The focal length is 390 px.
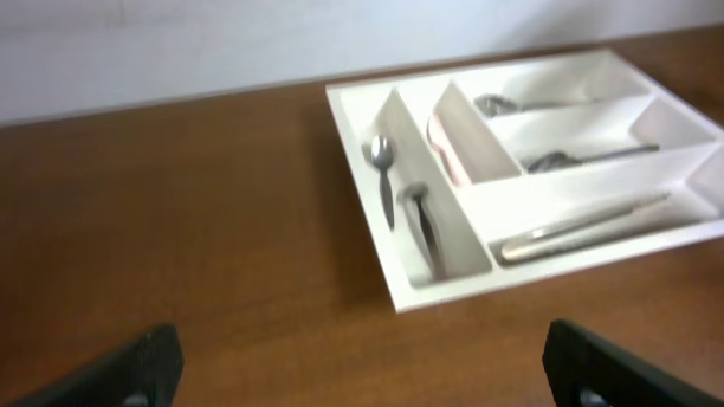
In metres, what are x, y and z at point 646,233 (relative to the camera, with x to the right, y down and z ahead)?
(0.304, 0.032, 0.403)

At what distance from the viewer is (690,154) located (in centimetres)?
42.2

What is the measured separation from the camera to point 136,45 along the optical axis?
20.96 inches

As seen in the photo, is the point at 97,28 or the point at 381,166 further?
the point at 97,28

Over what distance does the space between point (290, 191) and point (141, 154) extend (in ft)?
0.71

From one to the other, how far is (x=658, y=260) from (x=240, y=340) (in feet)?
1.34

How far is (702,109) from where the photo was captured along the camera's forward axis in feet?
1.82

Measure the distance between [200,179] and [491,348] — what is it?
373 millimetres

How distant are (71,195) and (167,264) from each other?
17.9cm

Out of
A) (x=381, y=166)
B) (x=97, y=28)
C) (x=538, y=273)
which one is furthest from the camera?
(x=97, y=28)

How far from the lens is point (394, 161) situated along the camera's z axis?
485 mm

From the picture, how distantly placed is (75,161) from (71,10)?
0.19 meters

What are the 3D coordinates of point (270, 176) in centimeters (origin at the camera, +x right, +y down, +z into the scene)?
(-11.1, -3.2, 46.9)

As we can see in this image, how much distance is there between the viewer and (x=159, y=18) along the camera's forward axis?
20.33 inches

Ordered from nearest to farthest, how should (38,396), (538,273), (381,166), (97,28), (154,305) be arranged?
(38,396) → (538,273) → (154,305) → (381,166) → (97,28)

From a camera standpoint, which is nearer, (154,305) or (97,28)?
(154,305)

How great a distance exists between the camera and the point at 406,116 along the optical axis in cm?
47.7

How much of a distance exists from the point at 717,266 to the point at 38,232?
0.70 m

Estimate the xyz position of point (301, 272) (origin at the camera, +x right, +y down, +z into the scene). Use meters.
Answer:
(-0.059, 0.068, 0.376)

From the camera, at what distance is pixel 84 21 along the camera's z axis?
0.50 m

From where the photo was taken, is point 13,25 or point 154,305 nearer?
point 154,305

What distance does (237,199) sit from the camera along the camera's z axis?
445 millimetres

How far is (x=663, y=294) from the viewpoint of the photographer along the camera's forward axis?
0.35m
